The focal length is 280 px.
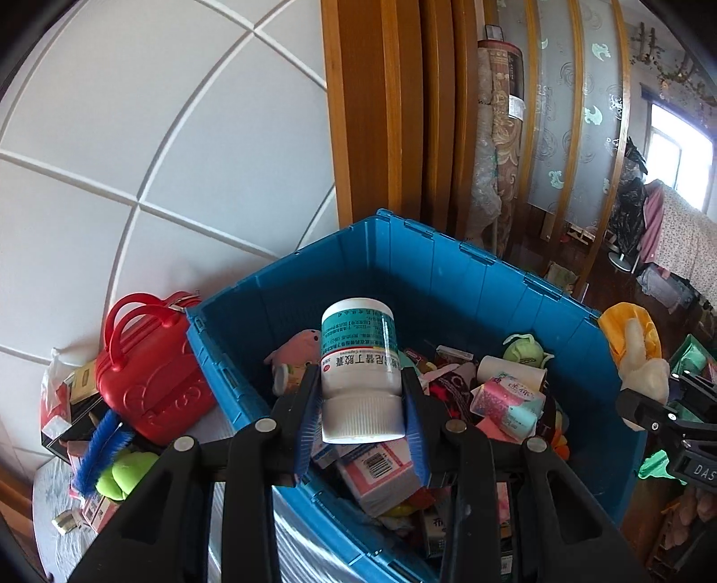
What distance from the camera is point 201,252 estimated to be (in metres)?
0.532

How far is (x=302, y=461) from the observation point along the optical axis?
75 millimetres

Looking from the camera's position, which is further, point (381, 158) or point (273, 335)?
point (381, 158)

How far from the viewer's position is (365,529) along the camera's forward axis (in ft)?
0.502

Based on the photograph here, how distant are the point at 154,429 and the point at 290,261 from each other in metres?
0.444

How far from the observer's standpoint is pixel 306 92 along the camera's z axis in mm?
482

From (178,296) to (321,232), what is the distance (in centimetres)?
41.1

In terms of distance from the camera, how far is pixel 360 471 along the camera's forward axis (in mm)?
254

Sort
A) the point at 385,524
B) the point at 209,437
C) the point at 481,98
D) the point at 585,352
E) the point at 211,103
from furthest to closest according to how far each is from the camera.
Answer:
the point at 481,98 > the point at 209,437 > the point at 211,103 > the point at 585,352 > the point at 385,524

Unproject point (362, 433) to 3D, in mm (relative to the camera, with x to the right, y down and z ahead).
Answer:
(2, 48, 94)

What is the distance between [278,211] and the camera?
61.6cm

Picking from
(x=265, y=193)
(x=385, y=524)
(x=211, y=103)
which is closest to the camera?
(x=385, y=524)

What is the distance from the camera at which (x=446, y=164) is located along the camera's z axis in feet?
2.237

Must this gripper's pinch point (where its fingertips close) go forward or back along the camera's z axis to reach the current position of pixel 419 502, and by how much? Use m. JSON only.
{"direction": "forward", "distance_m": 0.133}

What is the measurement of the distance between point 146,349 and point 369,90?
673 mm

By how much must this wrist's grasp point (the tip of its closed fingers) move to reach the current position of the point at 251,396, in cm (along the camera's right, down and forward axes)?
(-10.7, 5.7, 12.0)

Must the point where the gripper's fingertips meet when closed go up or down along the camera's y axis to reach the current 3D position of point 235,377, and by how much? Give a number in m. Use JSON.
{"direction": "down", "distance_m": 0.040}

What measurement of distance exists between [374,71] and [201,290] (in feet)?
2.079

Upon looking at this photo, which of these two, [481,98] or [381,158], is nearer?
[381,158]

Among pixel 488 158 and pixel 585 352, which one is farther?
pixel 488 158

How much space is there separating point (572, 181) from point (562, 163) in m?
0.092

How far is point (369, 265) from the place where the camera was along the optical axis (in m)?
0.575

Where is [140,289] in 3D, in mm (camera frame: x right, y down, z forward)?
(-473, -31, 461)

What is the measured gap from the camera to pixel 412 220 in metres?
0.481

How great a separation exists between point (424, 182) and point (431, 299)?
0.384m

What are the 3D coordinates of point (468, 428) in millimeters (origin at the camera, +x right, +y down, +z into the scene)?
(35, 39, 76)

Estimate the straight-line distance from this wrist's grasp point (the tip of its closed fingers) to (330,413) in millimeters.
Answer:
32
